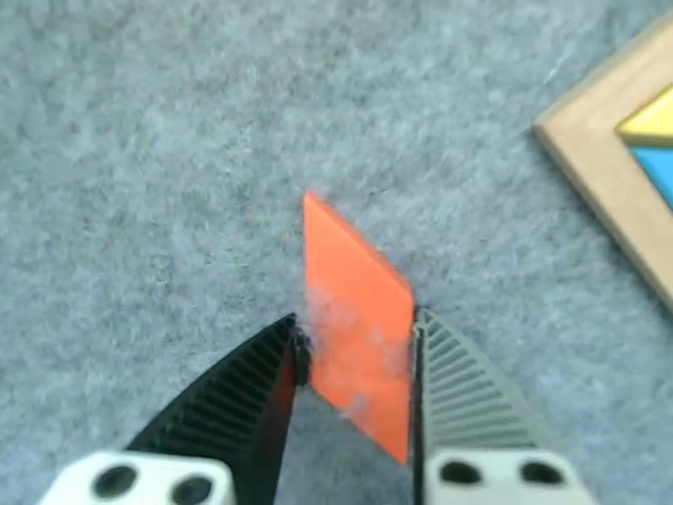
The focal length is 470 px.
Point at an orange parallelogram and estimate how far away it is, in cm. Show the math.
Pixel: (359, 300)
Edge pixels: (311, 330), (412, 326)
Span in pixels = sqrt((412 - 311)^2 + (330 - 326)^2) = 101 px
Physical span: about 2.5 cm
Depth = focal length * physical span / span in pixels = 470 * 2.5 / 101 = 11.6 cm
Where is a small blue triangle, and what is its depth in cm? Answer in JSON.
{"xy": [655, 162], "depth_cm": 9.9}
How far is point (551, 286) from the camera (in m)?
0.116
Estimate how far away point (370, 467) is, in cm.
13.6
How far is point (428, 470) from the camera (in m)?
0.073
